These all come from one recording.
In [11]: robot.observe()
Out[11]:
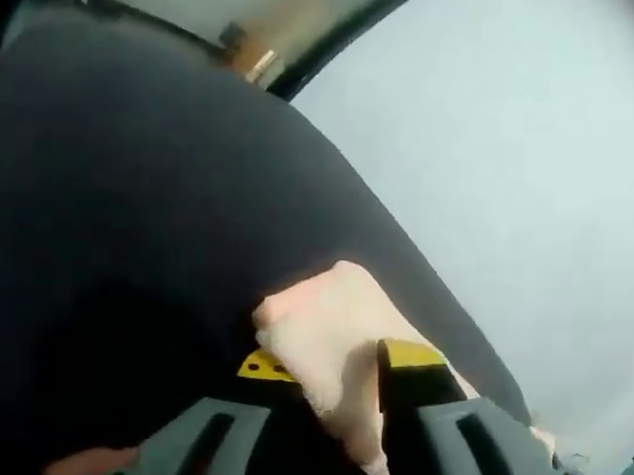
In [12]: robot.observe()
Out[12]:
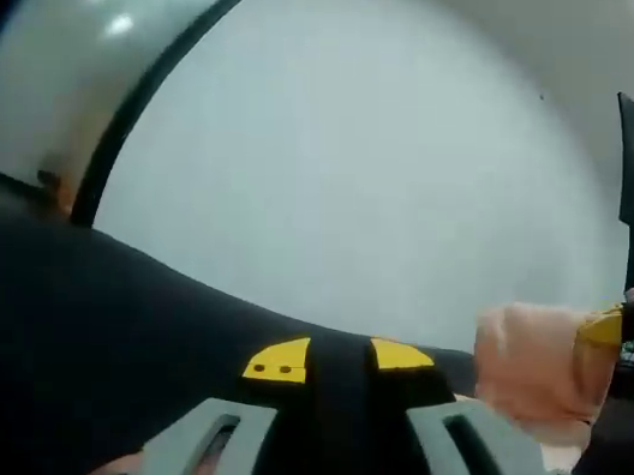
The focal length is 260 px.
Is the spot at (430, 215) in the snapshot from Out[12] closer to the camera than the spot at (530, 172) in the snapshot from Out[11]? no
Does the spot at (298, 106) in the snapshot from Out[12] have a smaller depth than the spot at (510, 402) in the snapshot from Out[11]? no
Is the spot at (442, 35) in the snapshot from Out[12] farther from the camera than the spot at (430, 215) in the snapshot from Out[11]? yes
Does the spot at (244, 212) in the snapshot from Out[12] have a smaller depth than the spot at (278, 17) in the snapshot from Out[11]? no
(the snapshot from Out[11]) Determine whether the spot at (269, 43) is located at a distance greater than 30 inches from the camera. no
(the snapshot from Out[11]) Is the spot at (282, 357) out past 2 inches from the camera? yes
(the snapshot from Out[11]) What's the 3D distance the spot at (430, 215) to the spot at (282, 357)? 22.8 inches
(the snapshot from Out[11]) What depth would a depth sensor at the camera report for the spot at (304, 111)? 25.6 inches
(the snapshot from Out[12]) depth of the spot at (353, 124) 25.9 inches
